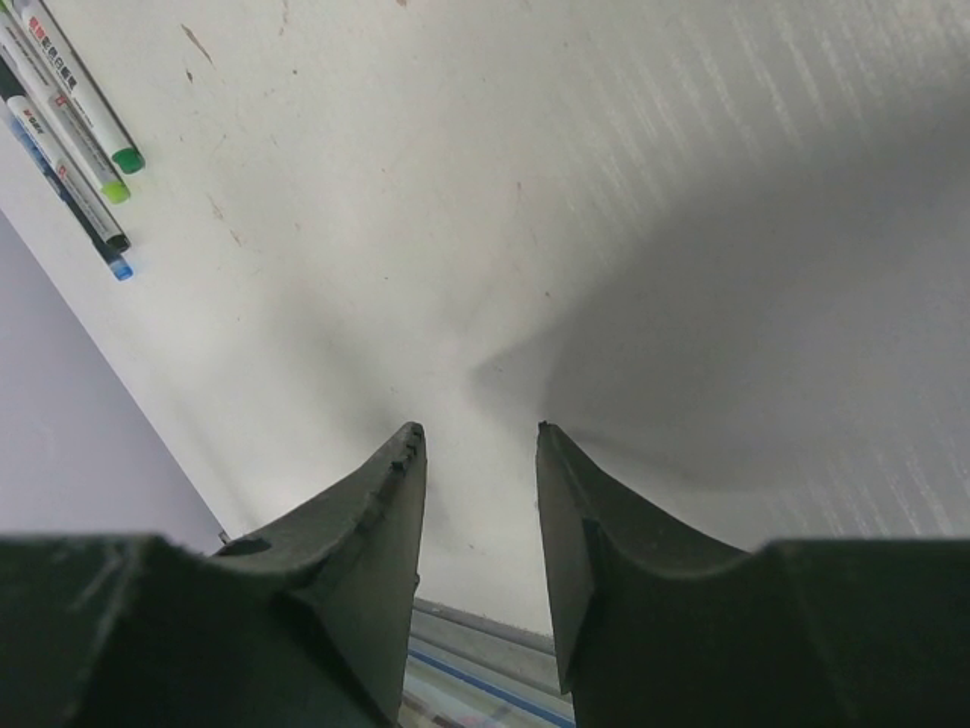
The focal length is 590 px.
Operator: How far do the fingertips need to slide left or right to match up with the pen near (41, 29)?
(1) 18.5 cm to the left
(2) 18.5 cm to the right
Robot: (1)
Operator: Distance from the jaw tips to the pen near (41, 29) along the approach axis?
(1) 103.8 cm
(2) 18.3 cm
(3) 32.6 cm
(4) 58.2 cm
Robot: (2)
